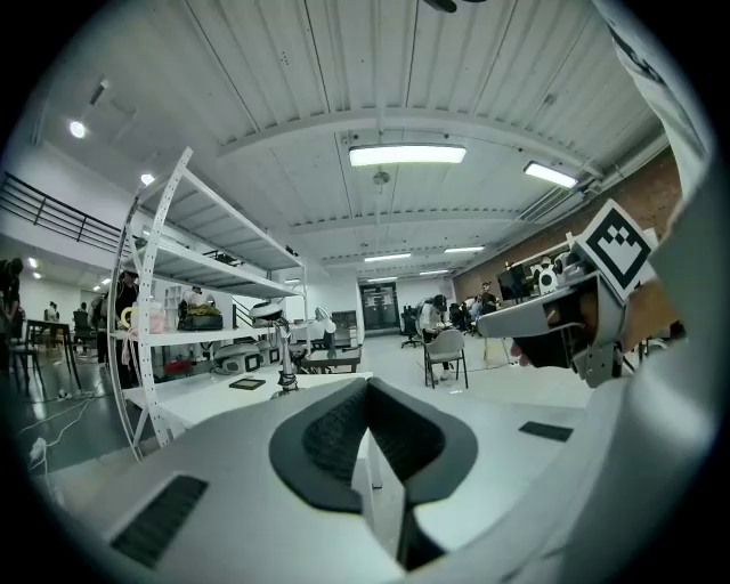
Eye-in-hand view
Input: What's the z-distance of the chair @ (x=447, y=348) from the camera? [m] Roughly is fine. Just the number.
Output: 1.8
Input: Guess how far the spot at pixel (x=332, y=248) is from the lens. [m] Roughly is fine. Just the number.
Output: 4.2
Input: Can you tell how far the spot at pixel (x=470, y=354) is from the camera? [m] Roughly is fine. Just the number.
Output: 2.9
